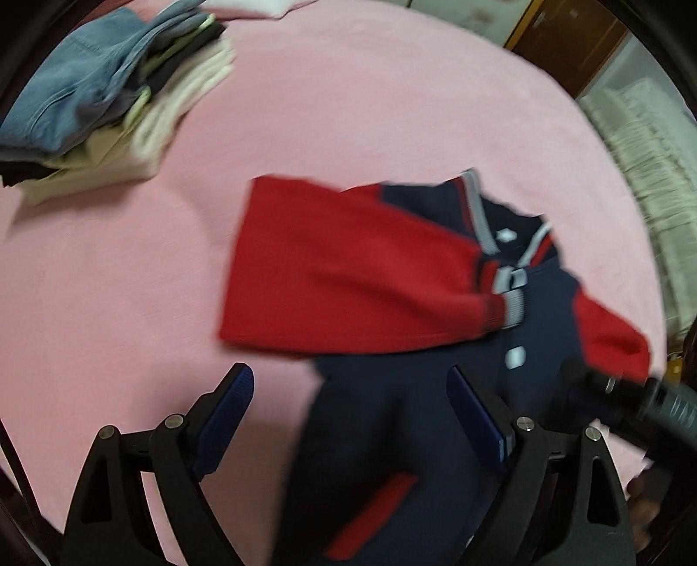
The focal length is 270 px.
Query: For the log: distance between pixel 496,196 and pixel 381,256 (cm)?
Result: 16.4 centimetres
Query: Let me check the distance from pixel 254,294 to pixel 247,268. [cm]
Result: 1.9 centimetres
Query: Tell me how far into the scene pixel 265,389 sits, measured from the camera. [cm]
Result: 15.1 centimetres
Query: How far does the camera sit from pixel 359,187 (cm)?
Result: 20.2 centimetres
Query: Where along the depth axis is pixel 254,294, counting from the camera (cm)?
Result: 16.6 centimetres
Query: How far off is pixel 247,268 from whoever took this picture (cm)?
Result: 17.1 centimetres
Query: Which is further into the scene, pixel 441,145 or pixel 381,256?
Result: pixel 441,145
